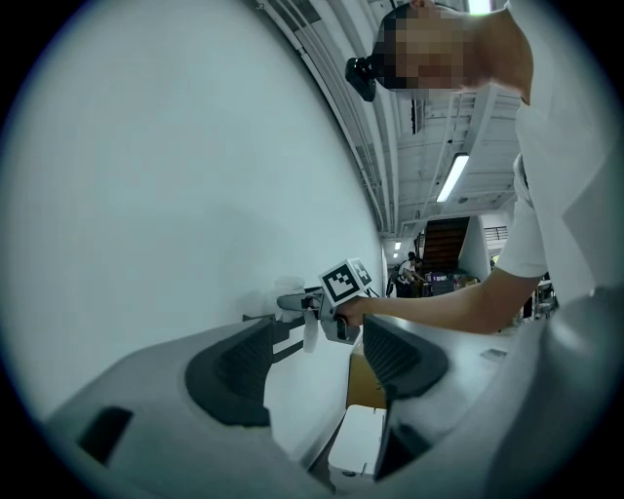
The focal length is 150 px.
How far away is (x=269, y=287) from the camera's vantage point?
1.195ft

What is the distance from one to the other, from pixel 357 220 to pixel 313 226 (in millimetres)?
928

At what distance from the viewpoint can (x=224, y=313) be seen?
0.816 ft

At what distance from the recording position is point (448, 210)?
270.5cm

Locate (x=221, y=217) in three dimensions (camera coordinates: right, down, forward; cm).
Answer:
(-18.3, -6.2, 26.4)

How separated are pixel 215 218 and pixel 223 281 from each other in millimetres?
123

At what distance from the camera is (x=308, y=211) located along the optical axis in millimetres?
586

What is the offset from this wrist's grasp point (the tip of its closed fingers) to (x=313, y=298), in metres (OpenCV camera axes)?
(-0.008, 0.049, 0.183)

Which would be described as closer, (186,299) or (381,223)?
(186,299)

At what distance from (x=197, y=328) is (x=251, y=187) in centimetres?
32.4

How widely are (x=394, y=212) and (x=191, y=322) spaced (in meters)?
3.336

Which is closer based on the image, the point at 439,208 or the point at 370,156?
the point at 370,156

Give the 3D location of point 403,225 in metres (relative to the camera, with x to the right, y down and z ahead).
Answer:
(2.353, -0.610, 3.484)

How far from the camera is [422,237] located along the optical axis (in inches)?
139.93

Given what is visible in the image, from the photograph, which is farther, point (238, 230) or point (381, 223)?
point (381, 223)

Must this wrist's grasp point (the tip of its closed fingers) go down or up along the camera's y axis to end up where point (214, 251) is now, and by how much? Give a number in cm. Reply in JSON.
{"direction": "up", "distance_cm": 4.8}

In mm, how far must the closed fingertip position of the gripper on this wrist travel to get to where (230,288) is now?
239

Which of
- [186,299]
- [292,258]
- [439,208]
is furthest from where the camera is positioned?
[439,208]

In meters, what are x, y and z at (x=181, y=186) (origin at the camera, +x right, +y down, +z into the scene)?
(-0.224, -0.106, 0.190)

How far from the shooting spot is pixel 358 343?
105.8 cm

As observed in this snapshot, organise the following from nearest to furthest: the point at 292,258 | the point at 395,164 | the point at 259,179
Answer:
the point at 259,179
the point at 292,258
the point at 395,164

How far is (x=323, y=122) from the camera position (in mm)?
887

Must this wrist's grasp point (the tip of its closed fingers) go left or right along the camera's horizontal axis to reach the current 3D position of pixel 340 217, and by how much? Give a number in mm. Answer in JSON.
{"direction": "right", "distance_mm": 174}

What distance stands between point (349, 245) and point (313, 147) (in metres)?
0.706

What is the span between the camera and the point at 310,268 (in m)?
0.561

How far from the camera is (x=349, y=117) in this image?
1132 mm

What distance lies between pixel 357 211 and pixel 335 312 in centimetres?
139.0
